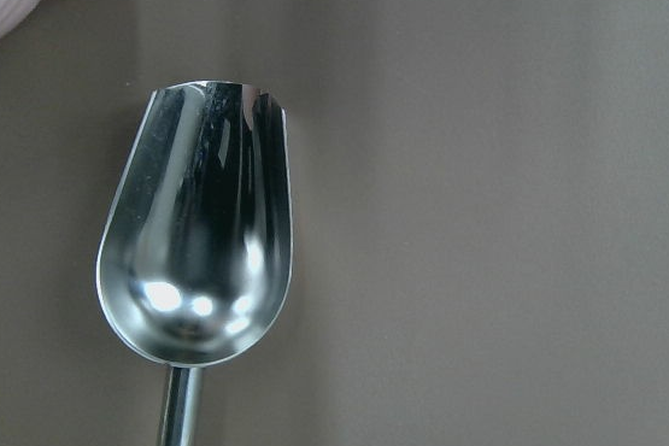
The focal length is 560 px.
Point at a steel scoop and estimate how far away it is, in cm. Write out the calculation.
Position in the image: (194, 259)
Edges: (99, 297), (283, 297)
Apparent size = 283 - 99 = 184 px
Real size ≈ 9.3 cm
Depth = focal length × real size / apparent size = 560 × 9.3 / 184 = 28.3 cm
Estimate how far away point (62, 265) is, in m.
0.33
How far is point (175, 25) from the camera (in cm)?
30.9
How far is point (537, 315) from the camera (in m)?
0.32
